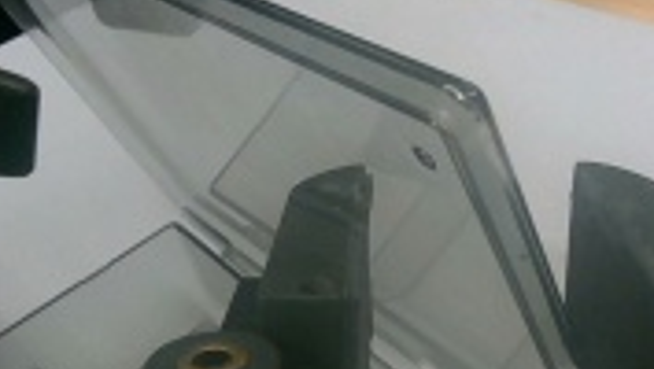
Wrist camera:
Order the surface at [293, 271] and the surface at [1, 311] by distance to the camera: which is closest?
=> surface at [293, 271]
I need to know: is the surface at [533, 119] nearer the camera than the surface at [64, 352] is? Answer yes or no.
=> No
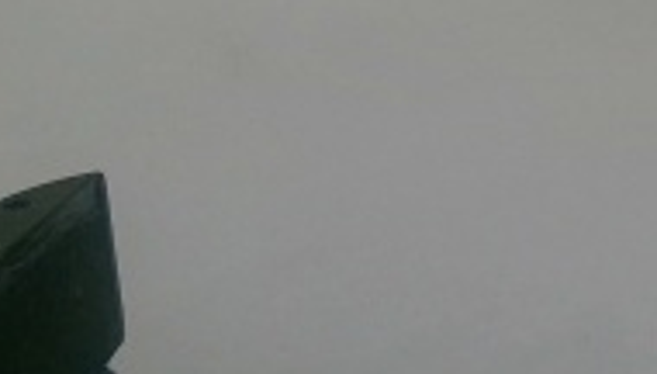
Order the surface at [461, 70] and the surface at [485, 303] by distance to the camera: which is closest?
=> surface at [485, 303]
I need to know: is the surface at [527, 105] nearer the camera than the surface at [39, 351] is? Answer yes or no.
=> No
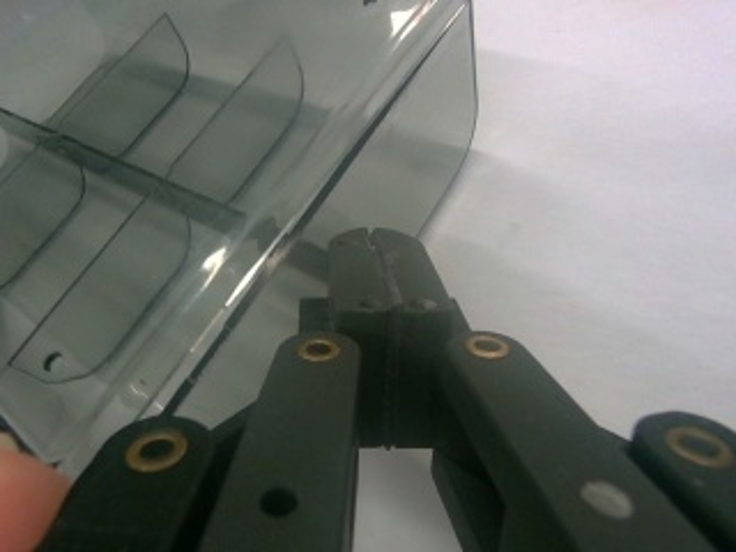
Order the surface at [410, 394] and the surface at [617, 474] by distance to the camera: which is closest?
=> surface at [617, 474]
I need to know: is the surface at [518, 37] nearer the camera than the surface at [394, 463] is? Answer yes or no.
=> No
